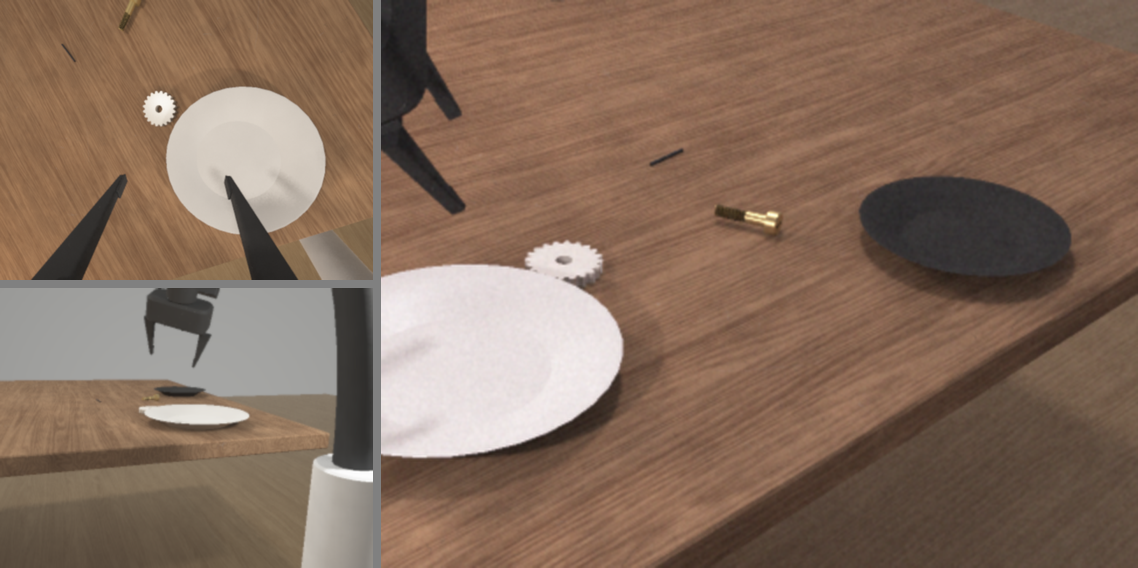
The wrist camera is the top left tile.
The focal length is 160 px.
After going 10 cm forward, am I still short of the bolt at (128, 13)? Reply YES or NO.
YES
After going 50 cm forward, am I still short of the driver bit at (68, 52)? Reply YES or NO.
NO
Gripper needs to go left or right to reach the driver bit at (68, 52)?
left
